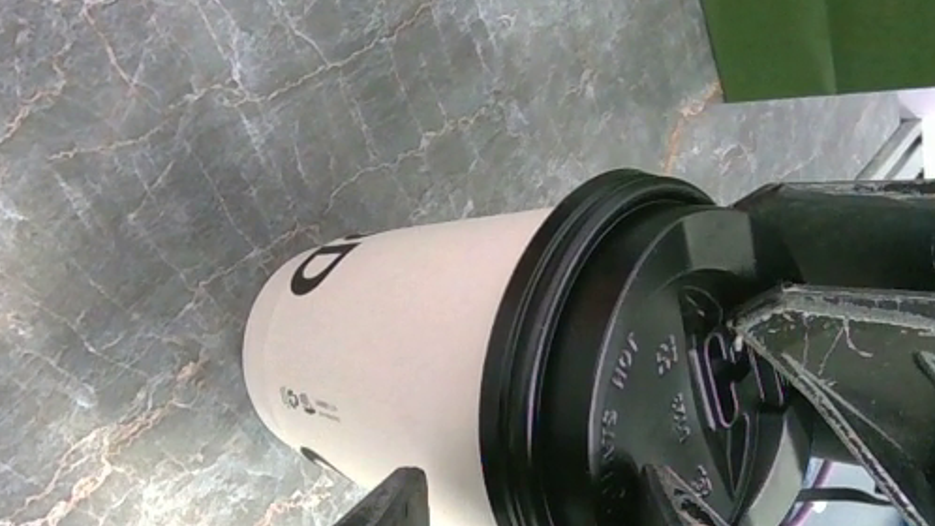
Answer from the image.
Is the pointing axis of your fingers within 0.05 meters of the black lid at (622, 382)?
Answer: Yep
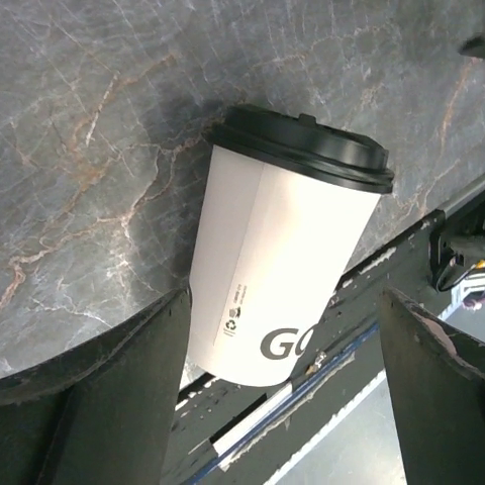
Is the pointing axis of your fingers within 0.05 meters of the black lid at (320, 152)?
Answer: Yep
